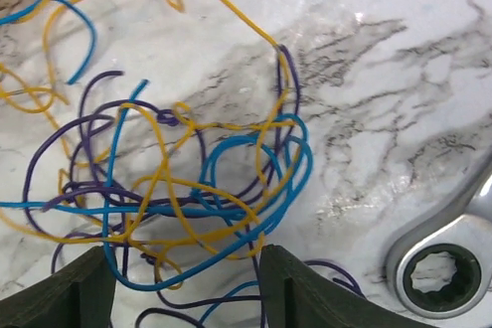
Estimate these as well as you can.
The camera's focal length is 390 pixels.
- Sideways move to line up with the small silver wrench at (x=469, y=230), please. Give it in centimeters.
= right 11
